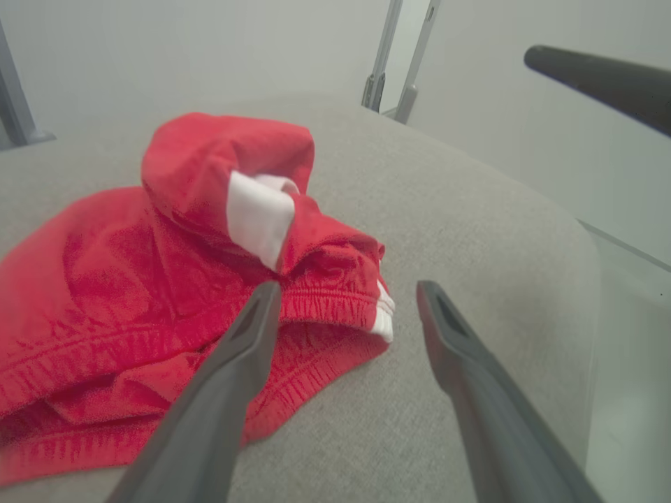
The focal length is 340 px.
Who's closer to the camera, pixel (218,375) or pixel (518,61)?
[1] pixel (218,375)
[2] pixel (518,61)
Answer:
1
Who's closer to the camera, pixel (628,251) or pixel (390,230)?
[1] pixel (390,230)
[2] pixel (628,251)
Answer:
1
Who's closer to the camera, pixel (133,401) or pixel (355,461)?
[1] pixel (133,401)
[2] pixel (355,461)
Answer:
1
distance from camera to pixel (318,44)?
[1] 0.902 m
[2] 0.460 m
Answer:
1
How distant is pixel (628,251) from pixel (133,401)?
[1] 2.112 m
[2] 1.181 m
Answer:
2
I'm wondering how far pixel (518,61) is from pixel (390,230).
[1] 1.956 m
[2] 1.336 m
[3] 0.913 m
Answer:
3
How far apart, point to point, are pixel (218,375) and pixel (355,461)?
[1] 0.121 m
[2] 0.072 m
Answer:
1
